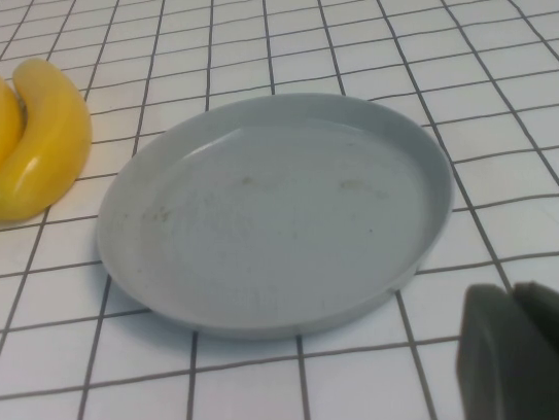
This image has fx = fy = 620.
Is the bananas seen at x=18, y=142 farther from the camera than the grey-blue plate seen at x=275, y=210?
Yes.
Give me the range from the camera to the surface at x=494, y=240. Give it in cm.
31.5
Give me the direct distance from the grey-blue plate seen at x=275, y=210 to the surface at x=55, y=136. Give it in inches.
6.0
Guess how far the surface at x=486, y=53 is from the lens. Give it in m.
0.452
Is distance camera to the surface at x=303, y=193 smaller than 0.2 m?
No.
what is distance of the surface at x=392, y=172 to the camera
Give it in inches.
14.3
